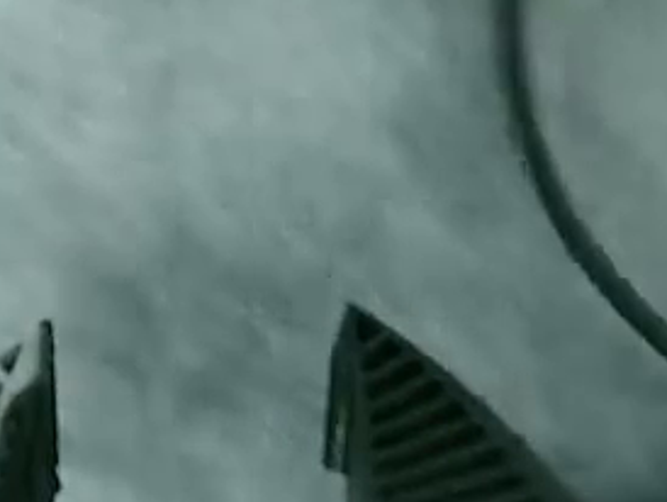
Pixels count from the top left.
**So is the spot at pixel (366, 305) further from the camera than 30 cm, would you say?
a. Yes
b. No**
b

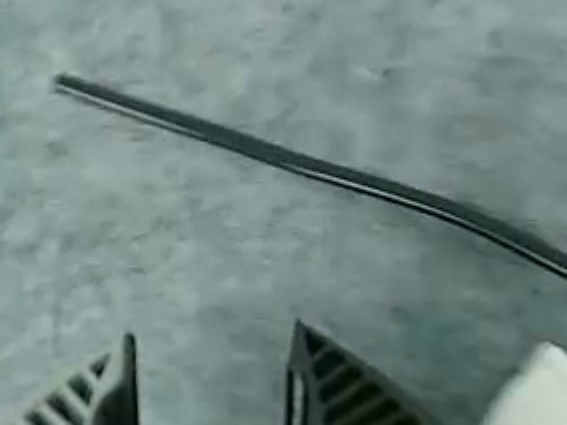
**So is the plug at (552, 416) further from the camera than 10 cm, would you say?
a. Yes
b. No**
a

